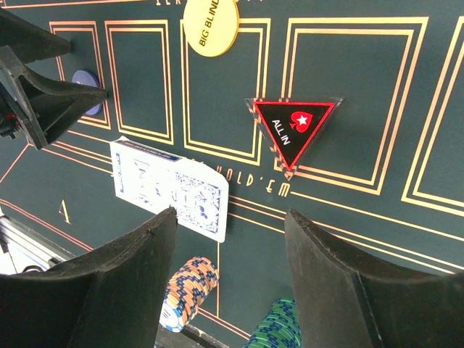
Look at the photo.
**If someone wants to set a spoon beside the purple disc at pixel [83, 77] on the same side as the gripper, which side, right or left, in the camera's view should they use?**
Right.

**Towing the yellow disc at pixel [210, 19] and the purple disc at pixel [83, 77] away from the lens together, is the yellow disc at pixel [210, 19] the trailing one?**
Yes.

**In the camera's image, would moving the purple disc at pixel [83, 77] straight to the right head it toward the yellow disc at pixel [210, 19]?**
Yes.

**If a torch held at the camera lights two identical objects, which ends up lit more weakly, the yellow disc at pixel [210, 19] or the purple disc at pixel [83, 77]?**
The purple disc.

